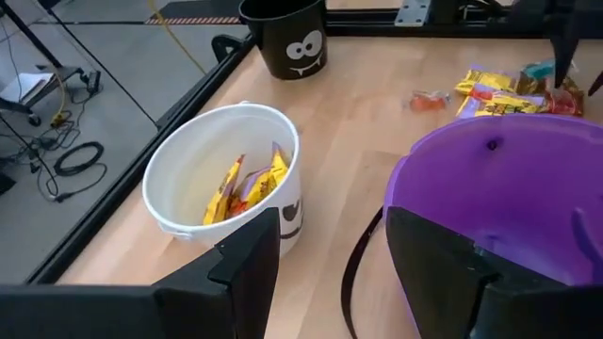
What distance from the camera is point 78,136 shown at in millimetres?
2155

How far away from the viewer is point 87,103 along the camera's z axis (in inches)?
96.38

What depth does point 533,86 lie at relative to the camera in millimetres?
401

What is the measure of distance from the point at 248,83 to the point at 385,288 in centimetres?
42.4

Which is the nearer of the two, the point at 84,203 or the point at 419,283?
the point at 419,283

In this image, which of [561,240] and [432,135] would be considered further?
[561,240]

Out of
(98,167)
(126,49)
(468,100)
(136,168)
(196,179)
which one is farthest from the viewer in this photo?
(126,49)

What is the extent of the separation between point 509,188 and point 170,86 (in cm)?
252.9

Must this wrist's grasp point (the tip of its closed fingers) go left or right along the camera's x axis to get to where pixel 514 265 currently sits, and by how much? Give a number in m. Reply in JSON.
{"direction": "right", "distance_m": 0.035}

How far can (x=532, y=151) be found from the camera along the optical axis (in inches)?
8.98

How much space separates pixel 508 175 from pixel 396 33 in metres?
0.406

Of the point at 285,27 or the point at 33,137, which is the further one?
the point at 33,137

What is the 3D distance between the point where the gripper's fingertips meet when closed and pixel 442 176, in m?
0.168

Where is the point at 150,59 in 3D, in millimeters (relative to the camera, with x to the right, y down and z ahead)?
(-1387, -1020, 2735)

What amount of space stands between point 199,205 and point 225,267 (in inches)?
11.38

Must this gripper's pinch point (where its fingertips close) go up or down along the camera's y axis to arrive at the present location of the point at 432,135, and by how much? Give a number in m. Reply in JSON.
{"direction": "up", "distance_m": 0.046}

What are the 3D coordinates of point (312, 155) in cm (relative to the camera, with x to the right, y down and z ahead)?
(1.1, -2.3, 41.4)

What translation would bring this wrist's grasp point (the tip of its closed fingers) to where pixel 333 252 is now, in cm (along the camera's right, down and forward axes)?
(2.0, 6.5, 21.0)

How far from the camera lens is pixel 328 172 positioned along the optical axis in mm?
389

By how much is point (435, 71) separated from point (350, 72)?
134mm

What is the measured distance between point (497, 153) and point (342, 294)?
0.181 metres

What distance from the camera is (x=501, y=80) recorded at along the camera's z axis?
419 mm

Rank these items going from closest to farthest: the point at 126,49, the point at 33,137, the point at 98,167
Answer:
the point at 98,167
the point at 33,137
the point at 126,49

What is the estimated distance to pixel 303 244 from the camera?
332 mm

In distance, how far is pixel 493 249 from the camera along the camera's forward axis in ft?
0.933

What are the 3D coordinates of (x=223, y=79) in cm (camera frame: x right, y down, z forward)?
(-15.1, -17.6, 57.6)

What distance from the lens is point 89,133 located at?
2.156 metres
